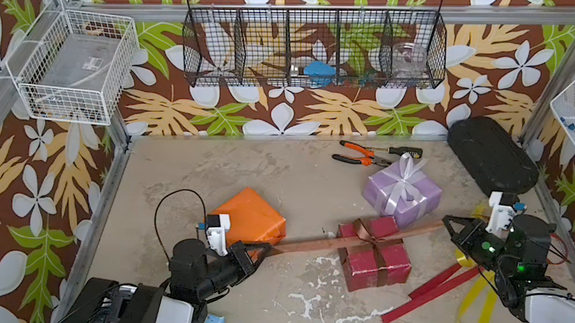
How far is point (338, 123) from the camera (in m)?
1.242
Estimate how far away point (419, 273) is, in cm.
96.5
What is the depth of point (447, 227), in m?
0.874
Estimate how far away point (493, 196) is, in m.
0.838
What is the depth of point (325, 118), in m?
1.225
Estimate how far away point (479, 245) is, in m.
0.792
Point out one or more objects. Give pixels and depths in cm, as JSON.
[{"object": "black oval case", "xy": [503, 167], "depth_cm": 108.9}, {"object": "orange handled pliers", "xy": [370, 159], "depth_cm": 116.1}]
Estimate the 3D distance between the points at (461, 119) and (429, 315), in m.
0.595
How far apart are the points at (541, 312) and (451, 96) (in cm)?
69.5
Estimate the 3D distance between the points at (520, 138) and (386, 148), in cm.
42.2
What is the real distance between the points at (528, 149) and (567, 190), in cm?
21.6
